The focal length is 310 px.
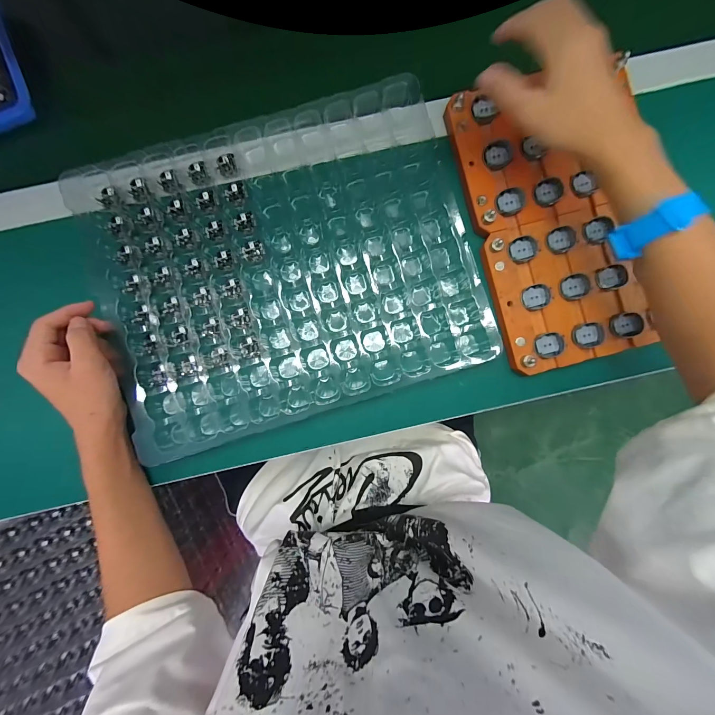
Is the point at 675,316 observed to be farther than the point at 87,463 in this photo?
No

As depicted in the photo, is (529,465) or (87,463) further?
(529,465)

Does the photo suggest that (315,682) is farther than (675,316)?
No

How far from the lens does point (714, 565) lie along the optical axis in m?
0.167

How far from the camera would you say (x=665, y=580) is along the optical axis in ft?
0.609

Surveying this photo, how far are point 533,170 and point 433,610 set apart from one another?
0.404m

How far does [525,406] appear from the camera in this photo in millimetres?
1009

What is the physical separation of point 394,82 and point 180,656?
55.2cm

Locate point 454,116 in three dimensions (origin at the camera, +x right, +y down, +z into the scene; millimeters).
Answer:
(100, -248, 318)

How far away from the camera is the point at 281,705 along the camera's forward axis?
19.9 cm

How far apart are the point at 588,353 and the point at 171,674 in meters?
0.462

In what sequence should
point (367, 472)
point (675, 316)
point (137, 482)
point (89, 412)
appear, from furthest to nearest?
point (367, 472)
point (137, 482)
point (89, 412)
point (675, 316)

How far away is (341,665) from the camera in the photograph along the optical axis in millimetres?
216

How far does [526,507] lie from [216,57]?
74.26 inches

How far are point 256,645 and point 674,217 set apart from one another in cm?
42.8

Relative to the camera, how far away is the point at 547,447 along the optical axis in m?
1.033

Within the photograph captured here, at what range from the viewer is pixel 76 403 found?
265 millimetres

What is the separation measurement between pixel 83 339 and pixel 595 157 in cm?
45.1

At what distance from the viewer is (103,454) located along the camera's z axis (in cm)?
27.8

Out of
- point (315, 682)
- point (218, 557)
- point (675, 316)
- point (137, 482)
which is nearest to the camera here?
point (315, 682)

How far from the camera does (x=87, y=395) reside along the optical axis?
0.874 ft

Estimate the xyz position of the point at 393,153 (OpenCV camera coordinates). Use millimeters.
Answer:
(37, -211, 318)

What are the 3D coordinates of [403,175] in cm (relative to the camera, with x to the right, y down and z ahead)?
(4.9, -19.4, 32.7)
